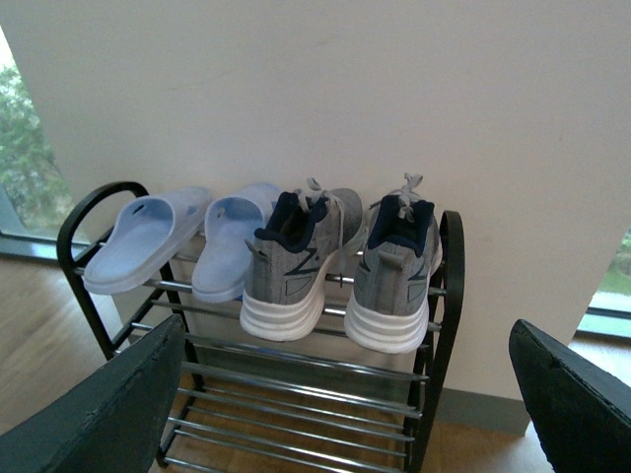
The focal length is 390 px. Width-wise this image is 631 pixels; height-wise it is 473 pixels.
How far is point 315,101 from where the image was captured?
0.513 m

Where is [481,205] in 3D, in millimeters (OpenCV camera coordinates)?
(224, -49, 529)

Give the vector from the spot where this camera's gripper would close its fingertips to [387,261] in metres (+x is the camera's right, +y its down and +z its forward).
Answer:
(0.057, -0.004, 0.253)

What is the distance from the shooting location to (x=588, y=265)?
1.766 ft

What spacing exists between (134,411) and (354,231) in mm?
444

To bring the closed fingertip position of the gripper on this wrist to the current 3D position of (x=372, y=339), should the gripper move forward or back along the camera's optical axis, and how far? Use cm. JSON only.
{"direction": "forward", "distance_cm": 27.9}

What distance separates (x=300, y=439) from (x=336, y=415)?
0.092 metres

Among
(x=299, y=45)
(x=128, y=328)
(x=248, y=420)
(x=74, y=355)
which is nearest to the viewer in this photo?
(x=299, y=45)

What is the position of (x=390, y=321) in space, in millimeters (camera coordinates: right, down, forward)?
(71, 76, 371)

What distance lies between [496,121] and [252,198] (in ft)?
1.039

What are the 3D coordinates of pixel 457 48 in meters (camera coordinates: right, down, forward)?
(0.163, -0.221, 0.446)

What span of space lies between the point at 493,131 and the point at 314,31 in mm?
251

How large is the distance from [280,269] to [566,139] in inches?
14.82

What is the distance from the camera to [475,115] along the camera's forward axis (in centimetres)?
47.7

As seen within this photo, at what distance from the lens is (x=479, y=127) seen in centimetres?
48.4

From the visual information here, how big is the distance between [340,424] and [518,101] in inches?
27.54

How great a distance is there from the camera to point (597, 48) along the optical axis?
414 mm

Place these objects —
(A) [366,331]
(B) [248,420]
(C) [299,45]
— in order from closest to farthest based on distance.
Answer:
(A) [366,331] → (C) [299,45] → (B) [248,420]

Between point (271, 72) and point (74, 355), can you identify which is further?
point (74, 355)

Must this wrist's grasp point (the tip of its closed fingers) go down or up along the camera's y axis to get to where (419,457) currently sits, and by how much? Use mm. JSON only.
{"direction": "down", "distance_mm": 263}

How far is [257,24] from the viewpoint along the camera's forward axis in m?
0.479

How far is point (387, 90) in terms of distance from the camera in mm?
486

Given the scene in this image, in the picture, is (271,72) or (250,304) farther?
(271,72)

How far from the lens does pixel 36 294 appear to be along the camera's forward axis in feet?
4.202

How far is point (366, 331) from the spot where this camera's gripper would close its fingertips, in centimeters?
29.1

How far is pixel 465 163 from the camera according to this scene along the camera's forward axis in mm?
508
